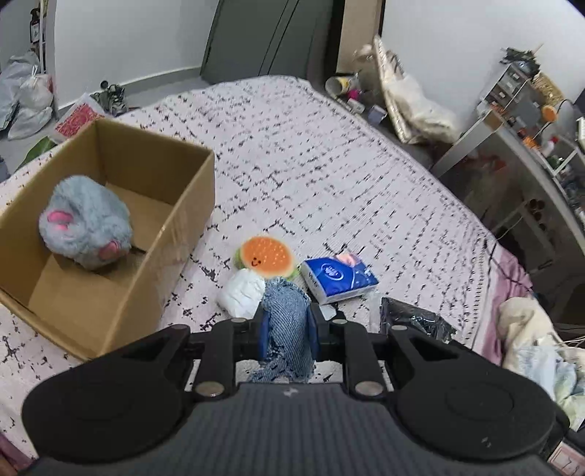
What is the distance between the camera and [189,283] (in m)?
0.26

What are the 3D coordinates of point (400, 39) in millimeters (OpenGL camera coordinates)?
(425, 786, -761)

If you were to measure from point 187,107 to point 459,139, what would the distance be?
2.251ft

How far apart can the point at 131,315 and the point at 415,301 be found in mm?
311

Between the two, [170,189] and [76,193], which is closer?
[76,193]

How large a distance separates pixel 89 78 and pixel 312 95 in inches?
43.34

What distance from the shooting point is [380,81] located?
669mm

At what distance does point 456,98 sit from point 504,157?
0.28 m

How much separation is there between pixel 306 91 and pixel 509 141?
1.638 ft

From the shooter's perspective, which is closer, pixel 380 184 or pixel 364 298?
pixel 364 298

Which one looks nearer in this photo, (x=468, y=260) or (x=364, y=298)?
(x=364, y=298)

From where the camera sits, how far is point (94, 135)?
8.64 inches

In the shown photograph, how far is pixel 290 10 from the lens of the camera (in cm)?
90.7

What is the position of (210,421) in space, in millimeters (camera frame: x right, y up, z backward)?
(-17, -38, -48)

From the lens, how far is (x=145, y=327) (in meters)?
0.17

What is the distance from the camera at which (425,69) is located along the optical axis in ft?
2.55

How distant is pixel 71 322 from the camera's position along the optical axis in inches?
7.30

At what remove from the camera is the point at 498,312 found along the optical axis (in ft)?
1.25

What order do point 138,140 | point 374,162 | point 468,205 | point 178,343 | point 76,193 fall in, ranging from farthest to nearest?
point 468,205, point 374,162, point 138,140, point 76,193, point 178,343

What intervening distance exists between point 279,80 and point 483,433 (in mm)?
710

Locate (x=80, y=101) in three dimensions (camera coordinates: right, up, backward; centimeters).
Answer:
(-88.2, 60.5, -77.2)

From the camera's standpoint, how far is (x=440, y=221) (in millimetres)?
453

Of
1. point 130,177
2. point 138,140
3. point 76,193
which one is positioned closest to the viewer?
point 76,193
